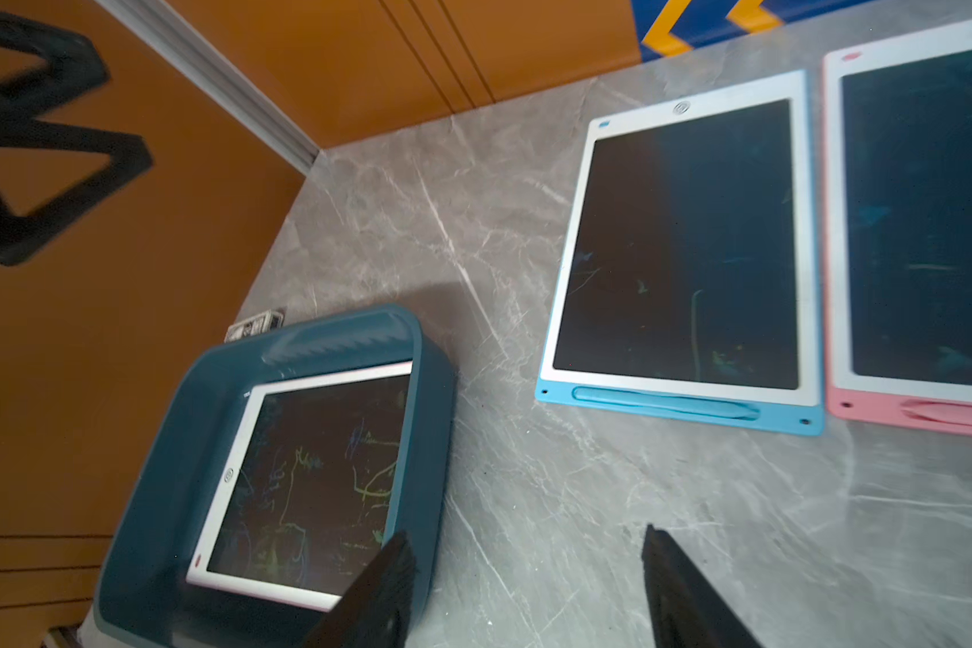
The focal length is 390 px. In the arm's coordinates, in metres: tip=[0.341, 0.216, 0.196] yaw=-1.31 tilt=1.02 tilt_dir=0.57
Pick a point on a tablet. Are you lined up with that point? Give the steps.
Tablet: at (961, 105)
Spot straight below the gripper: (660, 553)
Offset right in the image: about 0.232 m
Offset up in the image: about 0.249 m
Image right, in the arm's axes = (cos(yaw), sin(yaw)) = (cos(-1.31), sin(-1.31)) = (0.258, -0.966)
Image up, in the arm's axes = (-sin(yaw), cos(yaw)) = (0.966, 0.258)
Move = offset right * image right + offset up * image up = 0.232 * (0.258, -0.966) + 0.249 * (0.966, 0.258) = (0.300, -0.160) m
Target = tip + move = (0.341, 0.216) + (0.300, -0.160) = (0.641, 0.056) m
Distance to move = sqrt(0.300^2 + (-0.160)^2) = 0.340 m
Lined up (within 0.02 m)? 0.340 >= 0.02, so no
